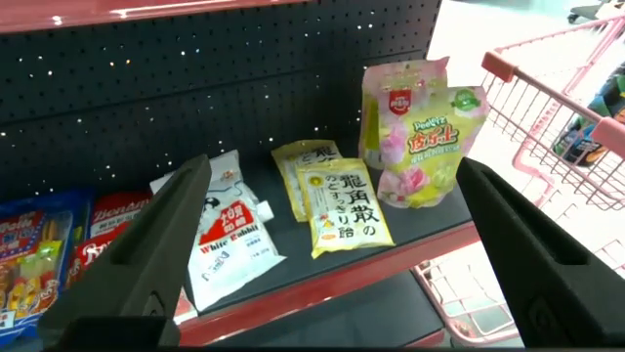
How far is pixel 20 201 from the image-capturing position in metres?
0.517

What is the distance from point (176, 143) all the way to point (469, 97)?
49.2cm

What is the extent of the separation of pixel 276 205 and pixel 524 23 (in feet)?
11.407

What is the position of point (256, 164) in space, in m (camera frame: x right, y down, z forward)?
(-0.106, -0.034, 0.633)

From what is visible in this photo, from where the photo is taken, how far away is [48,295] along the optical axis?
0.417m

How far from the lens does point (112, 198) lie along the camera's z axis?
1.870 feet

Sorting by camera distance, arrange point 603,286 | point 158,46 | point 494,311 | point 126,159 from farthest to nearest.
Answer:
point 494,311
point 126,159
point 158,46
point 603,286

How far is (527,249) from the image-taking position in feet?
0.288

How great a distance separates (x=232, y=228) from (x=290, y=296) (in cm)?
13.2

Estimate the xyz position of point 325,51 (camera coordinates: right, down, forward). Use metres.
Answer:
(0.027, -0.231, 0.567)

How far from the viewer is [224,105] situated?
0.563 metres

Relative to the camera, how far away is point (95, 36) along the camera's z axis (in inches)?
17.15

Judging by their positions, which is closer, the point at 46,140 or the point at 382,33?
the point at 46,140

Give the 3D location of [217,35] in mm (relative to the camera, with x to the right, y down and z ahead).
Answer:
(-142, -224, 489)

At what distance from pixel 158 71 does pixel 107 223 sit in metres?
0.257

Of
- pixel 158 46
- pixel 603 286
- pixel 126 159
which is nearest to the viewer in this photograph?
pixel 603 286

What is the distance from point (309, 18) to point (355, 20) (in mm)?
87

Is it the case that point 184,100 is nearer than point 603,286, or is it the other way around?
point 603,286

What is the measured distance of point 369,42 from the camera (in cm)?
58.7

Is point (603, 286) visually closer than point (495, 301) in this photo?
Yes

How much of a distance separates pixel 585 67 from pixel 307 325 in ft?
2.853

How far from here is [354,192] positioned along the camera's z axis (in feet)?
1.837

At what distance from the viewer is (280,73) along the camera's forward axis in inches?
22.19
